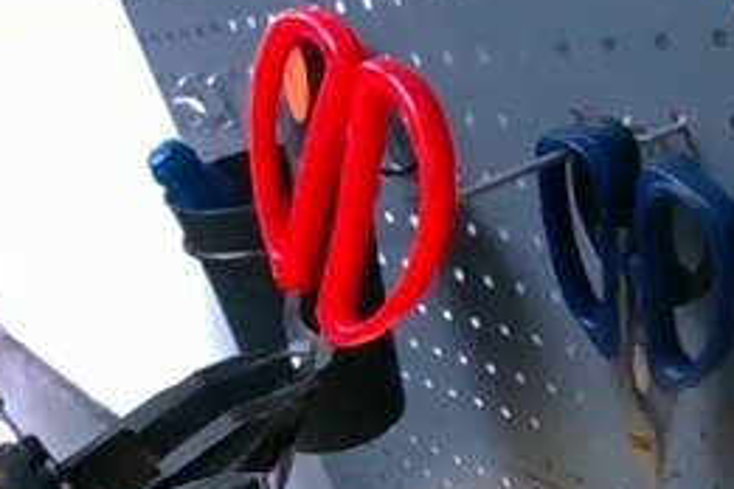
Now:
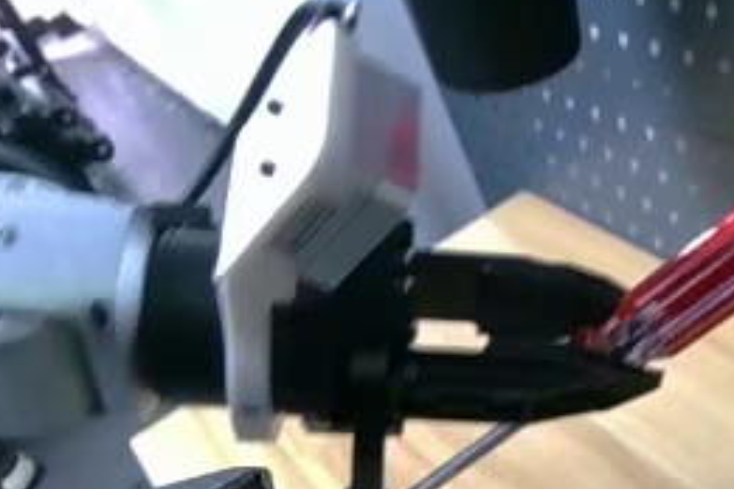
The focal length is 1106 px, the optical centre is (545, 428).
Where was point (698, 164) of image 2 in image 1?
out of view
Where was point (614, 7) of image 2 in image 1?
[443, 366]
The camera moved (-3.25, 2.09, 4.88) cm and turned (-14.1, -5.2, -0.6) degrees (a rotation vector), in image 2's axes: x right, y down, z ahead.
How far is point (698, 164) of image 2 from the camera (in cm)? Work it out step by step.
Same point in image 1: out of view, so can't triangulate
Depth by eye ≈ 54.9 cm
